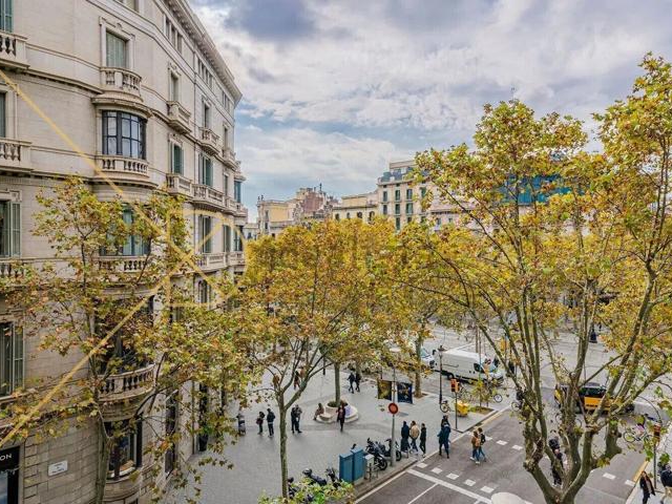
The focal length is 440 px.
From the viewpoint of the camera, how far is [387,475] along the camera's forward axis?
65.7 feet

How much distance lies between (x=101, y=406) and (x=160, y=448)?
2.85 meters

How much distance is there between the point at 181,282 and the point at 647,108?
1822 cm

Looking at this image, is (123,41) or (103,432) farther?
(123,41)

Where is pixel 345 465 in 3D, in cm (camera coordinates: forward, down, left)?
(1912, 925, -44)

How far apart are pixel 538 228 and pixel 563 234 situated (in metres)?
4.61

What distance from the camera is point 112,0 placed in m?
15.8

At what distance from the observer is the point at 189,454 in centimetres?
2233

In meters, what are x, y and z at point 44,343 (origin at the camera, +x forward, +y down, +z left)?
(10.10, 2.06, 6.51)

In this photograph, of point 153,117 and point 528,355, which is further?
point 153,117

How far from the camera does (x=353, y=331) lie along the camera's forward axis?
18064 millimetres

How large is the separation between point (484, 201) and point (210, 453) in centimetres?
1970

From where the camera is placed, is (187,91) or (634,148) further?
(187,91)

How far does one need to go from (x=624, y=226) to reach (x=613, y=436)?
4.56 metres

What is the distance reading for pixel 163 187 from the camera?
1216cm

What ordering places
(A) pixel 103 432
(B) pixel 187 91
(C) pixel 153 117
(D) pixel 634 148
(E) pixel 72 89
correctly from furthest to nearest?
(B) pixel 187 91, (C) pixel 153 117, (E) pixel 72 89, (A) pixel 103 432, (D) pixel 634 148

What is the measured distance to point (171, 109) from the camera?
19.2m

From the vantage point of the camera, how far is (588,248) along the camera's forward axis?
11.3 metres

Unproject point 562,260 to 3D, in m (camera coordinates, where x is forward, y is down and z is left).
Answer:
(10.94, 0.23, -5.69)

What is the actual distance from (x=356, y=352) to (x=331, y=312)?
2.71m

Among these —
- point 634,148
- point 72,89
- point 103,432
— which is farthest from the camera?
point 72,89

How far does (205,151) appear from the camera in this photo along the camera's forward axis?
2435 centimetres

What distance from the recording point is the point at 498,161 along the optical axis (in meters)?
10.6
